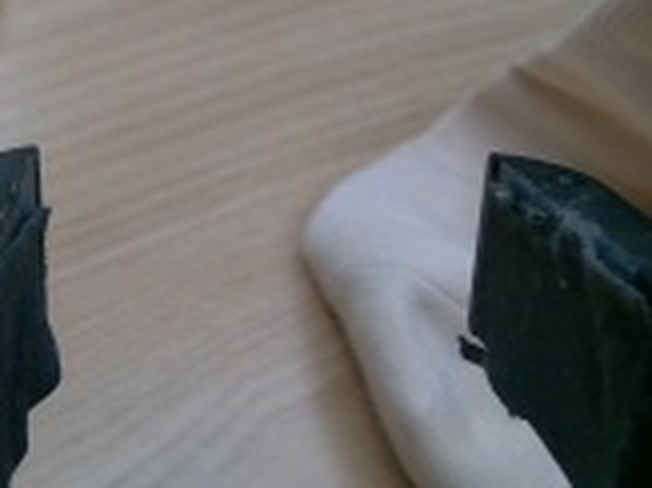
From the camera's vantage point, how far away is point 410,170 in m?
0.195

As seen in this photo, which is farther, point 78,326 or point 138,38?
point 138,38

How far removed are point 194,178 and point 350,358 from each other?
0.166 feet

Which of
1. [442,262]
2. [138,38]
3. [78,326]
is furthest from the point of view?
[138,38]

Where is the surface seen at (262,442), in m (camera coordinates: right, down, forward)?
(-0.011, 0.033, 0.146)

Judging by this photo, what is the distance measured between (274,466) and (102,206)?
0.203ft

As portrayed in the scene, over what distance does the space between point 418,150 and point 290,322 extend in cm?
5.8

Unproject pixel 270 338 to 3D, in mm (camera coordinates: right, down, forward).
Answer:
(-11, 17, 160)

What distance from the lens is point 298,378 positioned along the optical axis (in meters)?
0.157

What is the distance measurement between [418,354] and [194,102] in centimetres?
8.2

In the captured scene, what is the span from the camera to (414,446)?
144 millimetres

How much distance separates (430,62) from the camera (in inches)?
9.07

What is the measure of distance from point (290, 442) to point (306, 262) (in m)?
0.040

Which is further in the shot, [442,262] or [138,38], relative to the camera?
[138,38]

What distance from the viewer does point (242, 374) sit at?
15.4 cm

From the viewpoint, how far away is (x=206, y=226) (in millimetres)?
174

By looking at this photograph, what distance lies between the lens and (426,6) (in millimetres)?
249

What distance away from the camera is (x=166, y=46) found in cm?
20.8

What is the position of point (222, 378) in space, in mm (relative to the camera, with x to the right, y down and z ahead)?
(-19, 23, 152)

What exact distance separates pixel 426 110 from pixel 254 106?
43 millimetres

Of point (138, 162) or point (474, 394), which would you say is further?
point (138, 162)

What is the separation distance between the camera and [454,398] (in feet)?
0.489

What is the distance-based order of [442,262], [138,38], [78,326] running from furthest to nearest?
[138,38], [442,262], [78,326]
